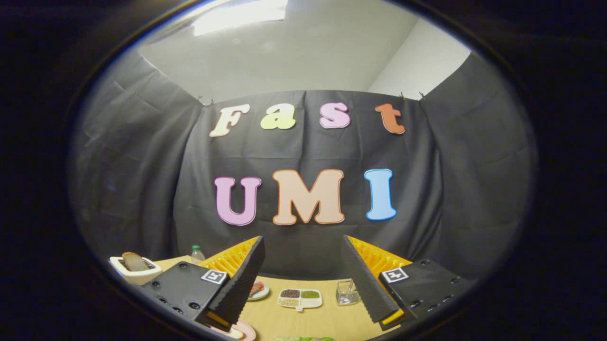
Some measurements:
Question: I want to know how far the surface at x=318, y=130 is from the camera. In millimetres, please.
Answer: 868

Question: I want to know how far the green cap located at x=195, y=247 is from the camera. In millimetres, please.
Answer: 416

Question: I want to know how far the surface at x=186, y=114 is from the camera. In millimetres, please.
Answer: 912

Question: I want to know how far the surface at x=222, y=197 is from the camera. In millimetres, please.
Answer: 771

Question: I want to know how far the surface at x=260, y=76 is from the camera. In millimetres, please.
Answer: 1666

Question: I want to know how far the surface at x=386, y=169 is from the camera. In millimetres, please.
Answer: 762

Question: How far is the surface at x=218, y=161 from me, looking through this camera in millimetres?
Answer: 854

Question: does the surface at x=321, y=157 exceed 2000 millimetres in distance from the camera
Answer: No.

